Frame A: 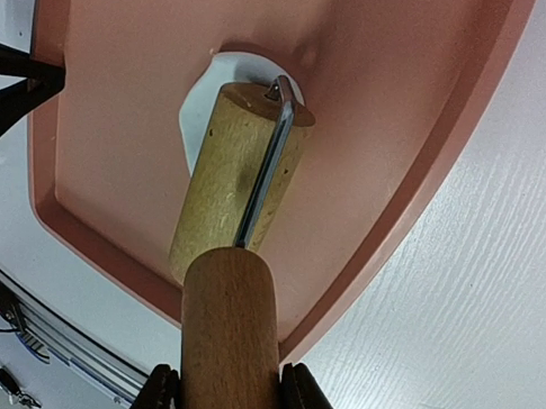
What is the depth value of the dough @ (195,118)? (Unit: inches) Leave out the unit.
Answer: 7.3
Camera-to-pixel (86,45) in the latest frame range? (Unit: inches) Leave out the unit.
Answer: 7.9
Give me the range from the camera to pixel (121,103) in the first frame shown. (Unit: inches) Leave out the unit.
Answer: 8.3
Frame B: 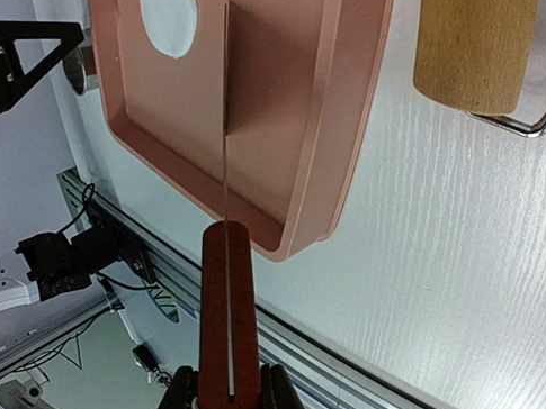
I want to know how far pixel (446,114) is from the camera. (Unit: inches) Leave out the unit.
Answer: 6.1
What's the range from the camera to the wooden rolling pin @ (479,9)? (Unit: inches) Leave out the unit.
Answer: 3.7
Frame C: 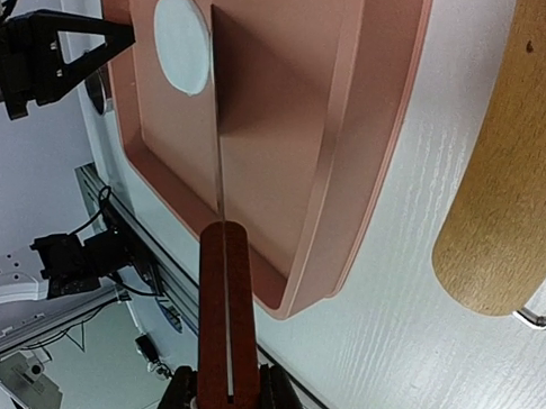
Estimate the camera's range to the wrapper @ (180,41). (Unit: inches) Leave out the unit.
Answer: 8.3
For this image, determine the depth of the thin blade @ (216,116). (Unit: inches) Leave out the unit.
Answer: 8.6
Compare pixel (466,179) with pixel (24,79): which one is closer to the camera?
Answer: pixel (466,179)
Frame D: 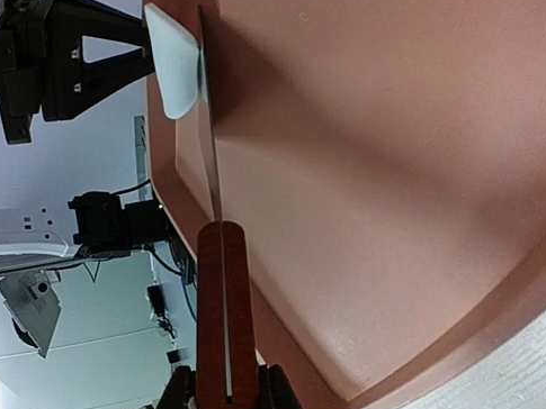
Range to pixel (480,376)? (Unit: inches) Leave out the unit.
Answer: 4.9
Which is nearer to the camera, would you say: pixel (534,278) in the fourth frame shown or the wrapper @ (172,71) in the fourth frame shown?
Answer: pixel (534,278) in the fourth frame shown
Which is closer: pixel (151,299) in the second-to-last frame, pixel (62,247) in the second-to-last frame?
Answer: pixel (62,247) in the second-to-last frame
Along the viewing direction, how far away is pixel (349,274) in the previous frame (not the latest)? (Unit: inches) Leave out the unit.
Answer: 8.3
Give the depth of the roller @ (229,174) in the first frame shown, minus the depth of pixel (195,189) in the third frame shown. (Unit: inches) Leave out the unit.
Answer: -5.8
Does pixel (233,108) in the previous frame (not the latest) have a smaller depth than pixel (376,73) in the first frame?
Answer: no
